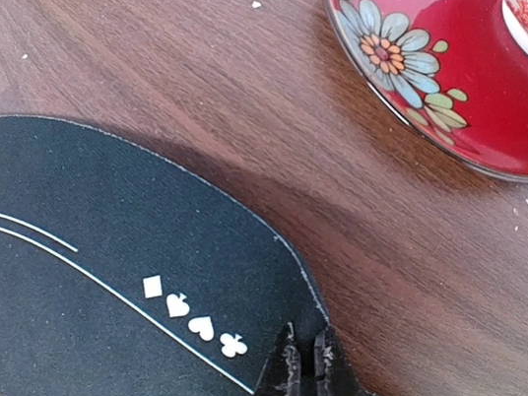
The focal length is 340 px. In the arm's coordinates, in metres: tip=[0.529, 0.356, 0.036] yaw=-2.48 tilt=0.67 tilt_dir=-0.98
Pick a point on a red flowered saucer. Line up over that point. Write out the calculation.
Red flowered saucer: at (413, 0)
Spot straight below the gripper: (306, 329)
Gap right in the image ≈ 0.048 m
Gap up in the image ≈ 0.128 m
Image right, in the arm's axes = (cos(yaw), sin(yaw)) = (cos(-2.48), sin(-2.48)) = (-0.789, -0.614)
Image up, in the arm's axes = (-sin(yaw), cos(yaw)) = (0.614, -0.789)
Move = gap right * image right + gap up * image up = 0.048 * (-0.789, -0.614) + 0.128 * (0.614, -0.789) = (0.041, -0.130) m
Goal = tip + move = (0.529, 0.356) + (0.041, -0.130) = (0.570, 0.226) m
Length of the move = sqrt(0.041^2 + (-0.130)^2) = 0.136 m
Lined up before moving (within 0.02 m)? 0.136 >= 0.02, so no
